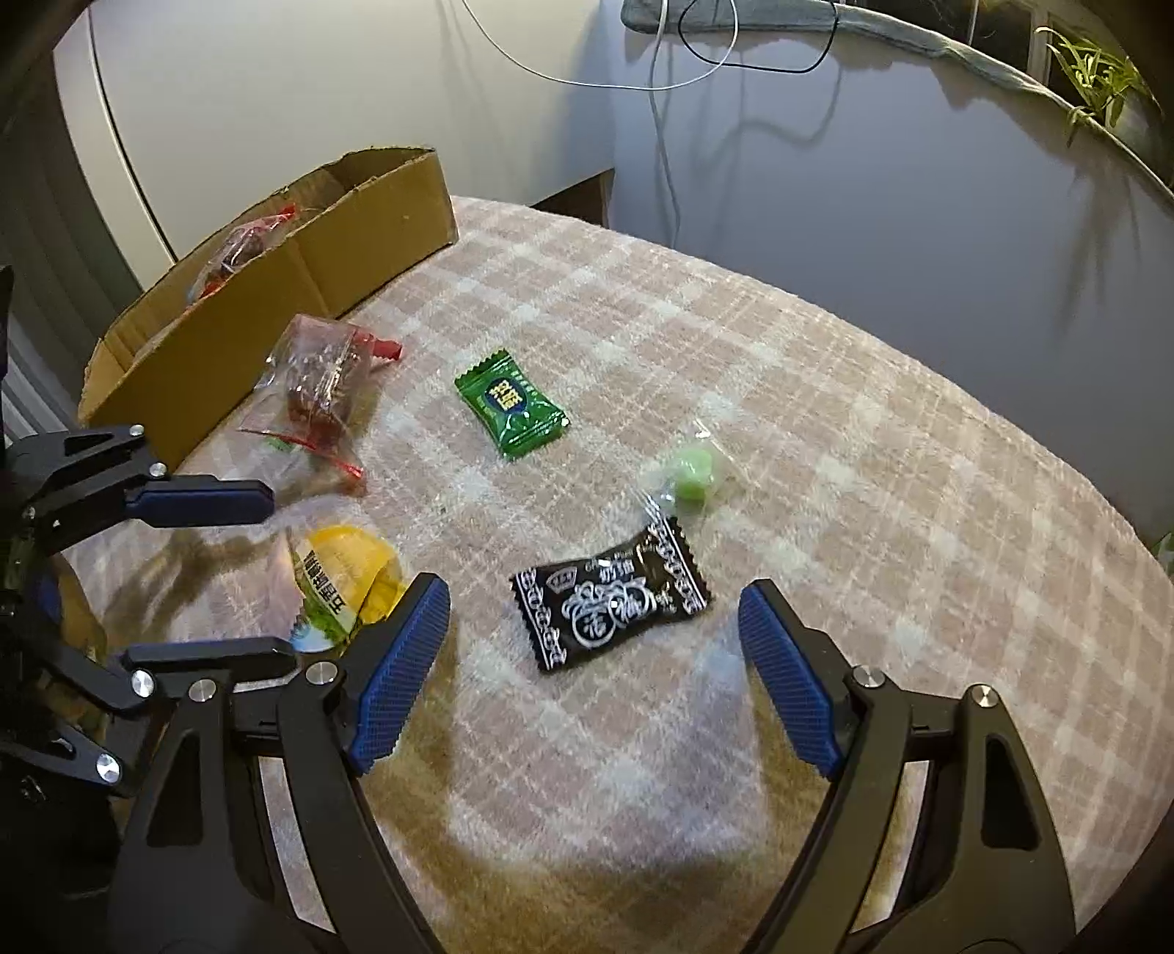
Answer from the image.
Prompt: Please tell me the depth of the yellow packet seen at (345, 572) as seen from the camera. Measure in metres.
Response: About 0.117 m.

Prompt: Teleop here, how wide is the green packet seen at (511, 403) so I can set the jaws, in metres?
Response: About 0.023 m.

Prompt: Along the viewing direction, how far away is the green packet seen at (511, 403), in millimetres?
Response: About 161 mm.

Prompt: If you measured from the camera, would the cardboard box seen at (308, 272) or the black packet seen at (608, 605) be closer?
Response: The black packet.

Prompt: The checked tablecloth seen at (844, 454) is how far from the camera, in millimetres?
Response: About 143 mm.

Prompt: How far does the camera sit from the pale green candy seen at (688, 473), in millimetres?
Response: About 134 mm.

